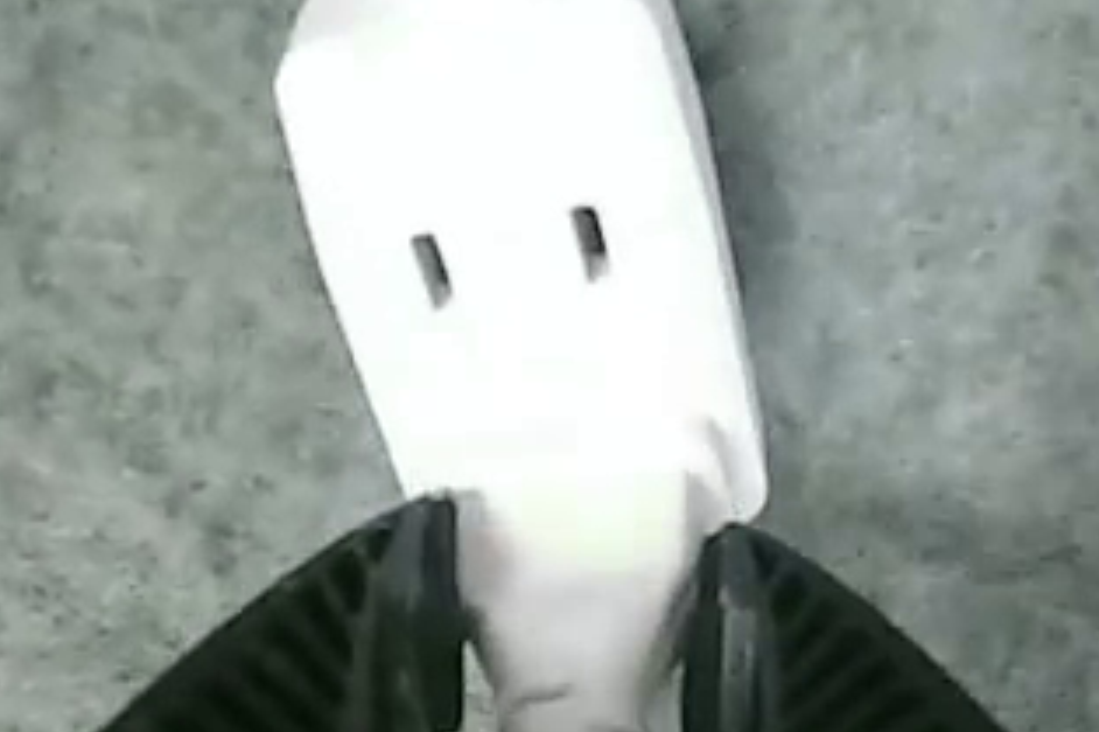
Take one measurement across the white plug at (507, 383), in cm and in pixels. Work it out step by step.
Real span ≈ 2.8 cm
Endpoints: (380, 417), (739, 322)
Span in pixels = √((739 - 380)² + (417 - 322)²) = 371 px
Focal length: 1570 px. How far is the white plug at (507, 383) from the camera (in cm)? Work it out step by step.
Depth = focal length × real span / span in pixels = 1570 × 2.8 / 371 = 11.8 cm
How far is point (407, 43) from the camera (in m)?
0.11
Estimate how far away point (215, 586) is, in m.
0.15
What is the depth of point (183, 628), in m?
0.15
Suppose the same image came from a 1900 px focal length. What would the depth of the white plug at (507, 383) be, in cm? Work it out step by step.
Depth = focal length × real span / span in pixels = 1900 × 2.8 / 371 = 14.3 cm
